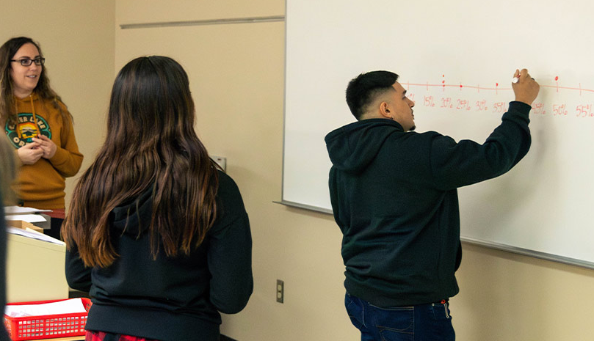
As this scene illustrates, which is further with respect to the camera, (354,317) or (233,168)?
(233,168)

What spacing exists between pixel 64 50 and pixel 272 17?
167 cm

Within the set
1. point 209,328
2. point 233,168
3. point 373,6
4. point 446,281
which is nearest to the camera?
point 209,328

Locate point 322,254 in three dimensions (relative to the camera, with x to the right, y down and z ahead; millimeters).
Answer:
(124, 409, 3352)

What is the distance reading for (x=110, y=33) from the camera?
186 inches

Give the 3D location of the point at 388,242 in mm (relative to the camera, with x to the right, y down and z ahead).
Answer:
(287, 225, 2175)

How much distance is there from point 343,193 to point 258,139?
1.45 m

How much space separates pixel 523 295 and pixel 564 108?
2.27 feet

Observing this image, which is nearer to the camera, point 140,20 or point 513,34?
point 513,34

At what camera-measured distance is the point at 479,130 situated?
8.34ft

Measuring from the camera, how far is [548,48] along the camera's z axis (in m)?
2.35

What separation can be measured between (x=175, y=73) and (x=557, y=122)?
134 cm

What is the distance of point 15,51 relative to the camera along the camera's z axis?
3.31 metres

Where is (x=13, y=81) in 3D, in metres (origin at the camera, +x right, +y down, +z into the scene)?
(-1.39, -0.44, 3.35)

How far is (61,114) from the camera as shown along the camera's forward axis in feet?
11.4

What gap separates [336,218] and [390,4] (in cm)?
98

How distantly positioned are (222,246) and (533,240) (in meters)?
1.27

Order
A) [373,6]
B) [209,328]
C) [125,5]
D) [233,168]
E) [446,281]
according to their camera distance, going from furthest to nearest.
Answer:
[125,5], [233,168], [373,6], [446,281], [209,328]

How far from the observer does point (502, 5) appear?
2478mm

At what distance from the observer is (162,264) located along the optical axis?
1.62 metres

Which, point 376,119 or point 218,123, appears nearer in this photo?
point 376,119

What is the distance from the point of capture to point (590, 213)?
7.46 ft

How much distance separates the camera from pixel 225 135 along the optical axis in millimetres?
3943
